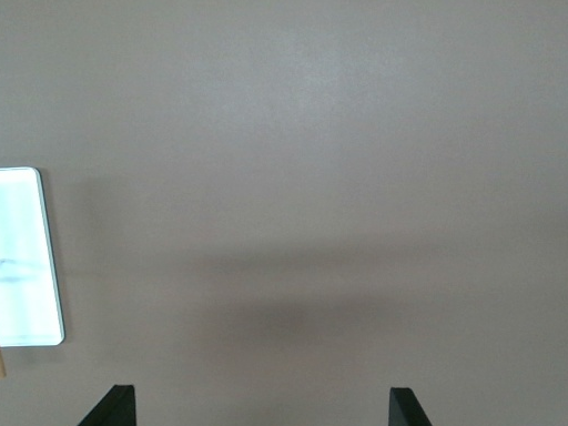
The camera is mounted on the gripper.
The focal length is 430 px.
- lens-to-spot at pixel (x=105, y=173) distance: 549 mm.
- true distance the spot at pixel (x=105, y=173) to the spot at pixel (x=517, y=406): 627 mm.
- camera range to the spot at pixel (x=42, y=178): 554 mm.
- the spot at pixel (x=551, y=204) range from camera: 524 mm.
- spatial distance the spot at pixel (x=233, y=203) to the spot at pixel (x=409, y=12): 306 mm.
- camera-to-spot at pixel (x=517, y=406) distance: 564 mm.
- the spot at pixel (x=409, y=12) distance from viewpoint: 503 mm.
- the spot at pixel (x=233, y=203) depth value: 545 mm.
